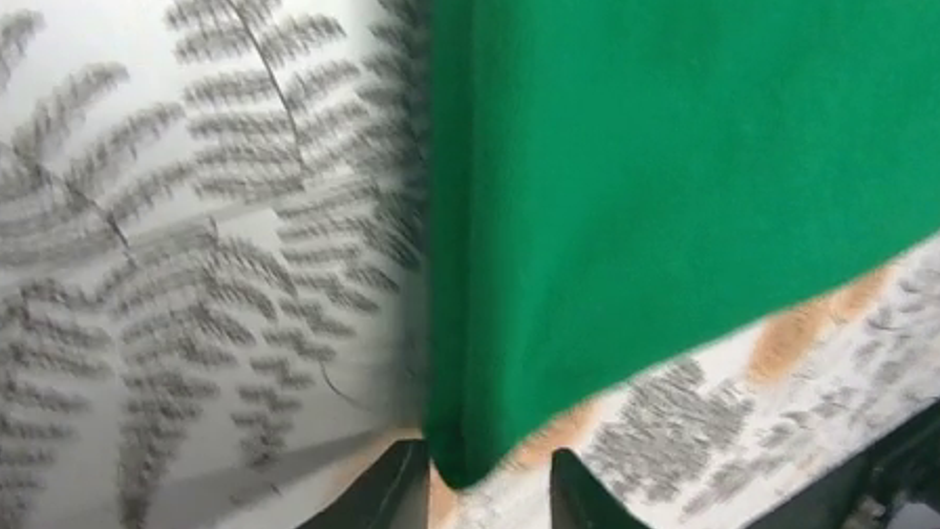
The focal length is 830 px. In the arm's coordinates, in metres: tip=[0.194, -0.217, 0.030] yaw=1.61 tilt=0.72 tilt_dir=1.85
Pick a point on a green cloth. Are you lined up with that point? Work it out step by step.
Green cloth: pixel (731, 74)
Spot straight below the gripper: (481, 459)
Error right in the image ≈ 0.057 m
Error up in the image ≈ 0.057 m
Image right, in the arm's axes = (cos(yaw), sin(yaw)) = (cos(1.61), sin(1.61)) = (-0.039, 0.999)
Image up, in the arm's axes = (-sin(yaw), cos(yaw)) = (-0.999, -0.039)
Move = error right × image right + error up × image up = 0.057 × (-0.039, 0.999) + 0.057 × (-0.999, -0.039) = (-0.059, 0.055) m
New position = tip + move = (0.194, -0.217) + (-0.059, 0.055) = (0.135, -0.162) m
Distance to move = √((-0.059)² + 0.055²) = 0.081 m
Lined up (within 0.02 m)? 0.081 ≥ 0.02, so no
